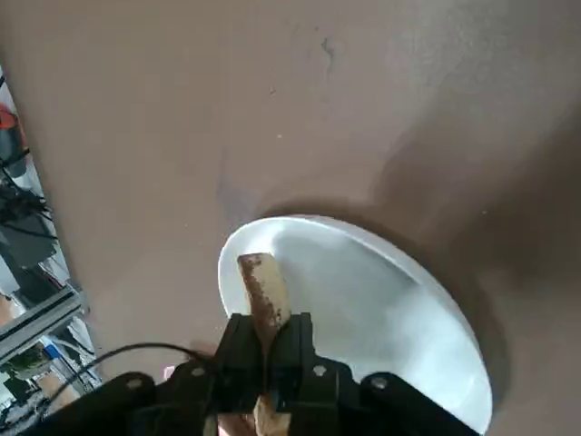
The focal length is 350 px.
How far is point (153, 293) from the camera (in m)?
0.415
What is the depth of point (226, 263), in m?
0.249
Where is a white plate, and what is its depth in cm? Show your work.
Pixel: (384, 317)
Edge pixels: (229, 238), (484, 367)
Apparent span = √((484 - 229)² + (367 - 238)²) = 286 px
Real span ≈ 15.6 cm
Distance = focal length × real span / apparent span = 350 × 15.6 / 286 = 19.1 cm
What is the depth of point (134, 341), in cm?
58.3
